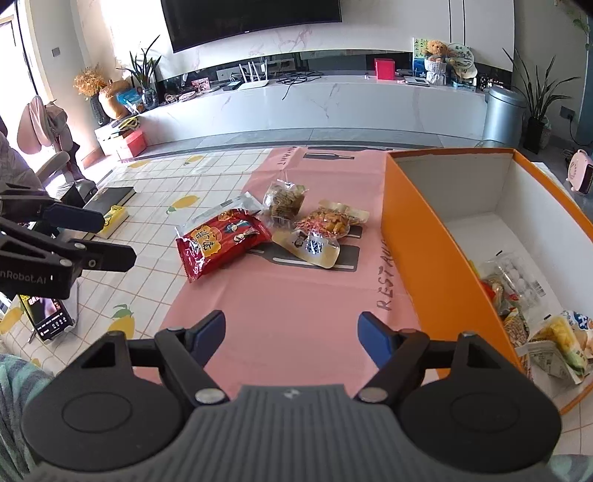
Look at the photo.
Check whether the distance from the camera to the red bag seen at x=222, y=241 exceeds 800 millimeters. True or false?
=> false
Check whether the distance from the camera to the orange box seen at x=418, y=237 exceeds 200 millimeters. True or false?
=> true
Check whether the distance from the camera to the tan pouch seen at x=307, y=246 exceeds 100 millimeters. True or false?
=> true
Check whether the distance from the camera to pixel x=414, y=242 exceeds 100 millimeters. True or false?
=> true
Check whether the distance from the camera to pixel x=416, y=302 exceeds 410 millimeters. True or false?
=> false
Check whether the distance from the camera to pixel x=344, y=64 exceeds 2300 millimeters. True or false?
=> false
